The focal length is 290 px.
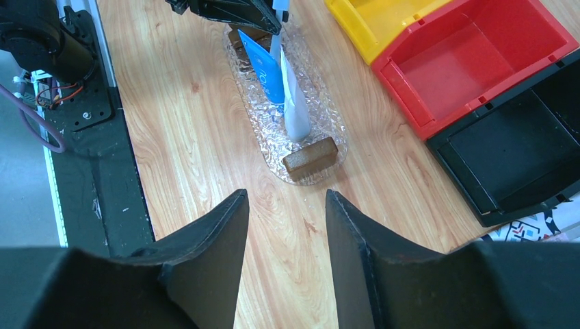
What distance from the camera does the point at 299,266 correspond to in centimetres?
37.2

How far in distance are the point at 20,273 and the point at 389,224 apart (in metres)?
0.381

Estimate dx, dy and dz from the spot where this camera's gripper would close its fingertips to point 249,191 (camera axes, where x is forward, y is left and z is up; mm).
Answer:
(248, 44, -21)

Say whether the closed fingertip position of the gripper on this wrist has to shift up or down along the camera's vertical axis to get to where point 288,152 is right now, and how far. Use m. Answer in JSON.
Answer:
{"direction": "up", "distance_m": 0.032}

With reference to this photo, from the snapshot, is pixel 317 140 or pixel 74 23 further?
pixel 74 23

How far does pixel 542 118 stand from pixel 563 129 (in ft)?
0.092

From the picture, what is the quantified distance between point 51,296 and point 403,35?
38.8 centimetres

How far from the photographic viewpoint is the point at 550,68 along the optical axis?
31.2 centimetres

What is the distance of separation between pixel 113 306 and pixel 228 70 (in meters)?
0.431

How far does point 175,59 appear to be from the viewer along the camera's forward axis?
0.450 meters

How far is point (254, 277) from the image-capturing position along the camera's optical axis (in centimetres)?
37.5

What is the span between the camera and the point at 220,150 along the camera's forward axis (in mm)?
413

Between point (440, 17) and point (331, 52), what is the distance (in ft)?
0.474

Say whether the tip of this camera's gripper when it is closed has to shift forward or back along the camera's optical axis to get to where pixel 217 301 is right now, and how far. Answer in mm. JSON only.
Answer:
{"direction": "back", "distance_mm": 62}

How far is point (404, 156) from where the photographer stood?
1.269 ft

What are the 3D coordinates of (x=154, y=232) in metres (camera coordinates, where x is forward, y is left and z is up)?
(0.399, 0.181, -0.094)

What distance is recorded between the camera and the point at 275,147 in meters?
0.402

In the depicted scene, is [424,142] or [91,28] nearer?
[424,142]

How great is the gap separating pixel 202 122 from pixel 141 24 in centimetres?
20.4

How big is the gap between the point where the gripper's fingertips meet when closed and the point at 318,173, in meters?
0.247

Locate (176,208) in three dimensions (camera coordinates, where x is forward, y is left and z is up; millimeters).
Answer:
(403, 152, -62)

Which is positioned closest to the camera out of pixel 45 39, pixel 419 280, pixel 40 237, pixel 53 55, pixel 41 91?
pixel 419 280

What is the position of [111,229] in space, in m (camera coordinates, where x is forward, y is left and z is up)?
(0.401, 0.242, -0.091)

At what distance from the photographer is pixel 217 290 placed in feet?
0.286

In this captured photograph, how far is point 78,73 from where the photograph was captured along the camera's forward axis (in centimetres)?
42.4

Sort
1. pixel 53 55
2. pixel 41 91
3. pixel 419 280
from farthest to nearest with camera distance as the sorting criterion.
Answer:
pixel 41 91, pixel 53 55, pixel 419 280

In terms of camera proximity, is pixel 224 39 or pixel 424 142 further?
pixel 224 39
